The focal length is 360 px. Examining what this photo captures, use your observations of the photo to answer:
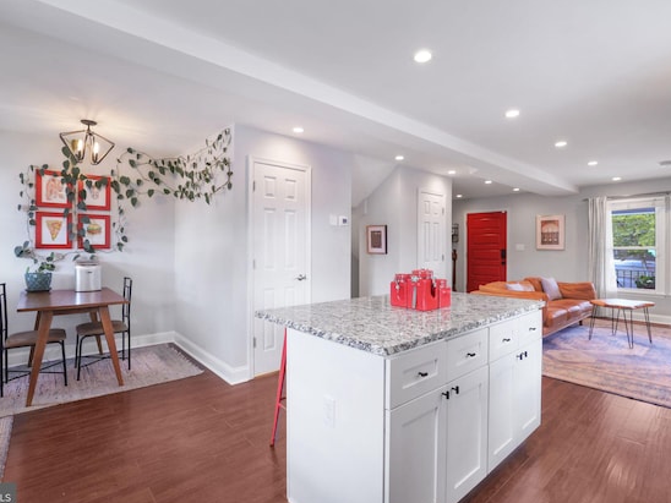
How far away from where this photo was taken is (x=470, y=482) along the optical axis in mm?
1819

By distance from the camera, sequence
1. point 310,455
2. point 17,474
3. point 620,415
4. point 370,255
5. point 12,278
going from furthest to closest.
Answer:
point 370,255 → point 12,278 → point 620,415 → point 17,474 → point 310,455

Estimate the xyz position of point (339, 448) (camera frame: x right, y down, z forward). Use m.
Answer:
(0.02, 0.83, 1.53)

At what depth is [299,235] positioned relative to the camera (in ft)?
12.6

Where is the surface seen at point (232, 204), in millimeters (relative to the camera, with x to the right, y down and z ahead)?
(-970, -435, 3344)

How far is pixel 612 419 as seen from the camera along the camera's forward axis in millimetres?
2797

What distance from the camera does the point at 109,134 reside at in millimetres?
3602

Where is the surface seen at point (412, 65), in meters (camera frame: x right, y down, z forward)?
(0.49, -1.20, 2.35)

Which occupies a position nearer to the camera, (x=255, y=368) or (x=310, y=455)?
(x=310, y=455)

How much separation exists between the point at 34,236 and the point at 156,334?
170cm

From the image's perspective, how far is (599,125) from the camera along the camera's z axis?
3.54 metres

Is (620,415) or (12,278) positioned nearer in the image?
(620,415)

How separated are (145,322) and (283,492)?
10.9 feet

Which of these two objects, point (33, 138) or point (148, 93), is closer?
point (148, 93)

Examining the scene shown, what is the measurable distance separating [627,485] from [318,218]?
310cm

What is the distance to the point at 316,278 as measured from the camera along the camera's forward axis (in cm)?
398

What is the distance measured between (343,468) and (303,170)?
294 cm

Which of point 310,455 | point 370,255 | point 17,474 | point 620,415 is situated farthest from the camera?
point 370,255

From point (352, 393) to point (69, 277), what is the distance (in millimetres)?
3875

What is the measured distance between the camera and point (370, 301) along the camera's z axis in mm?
2397

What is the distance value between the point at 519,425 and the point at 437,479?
92 cm

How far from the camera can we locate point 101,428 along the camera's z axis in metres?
2.47

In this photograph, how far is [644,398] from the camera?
3.17m
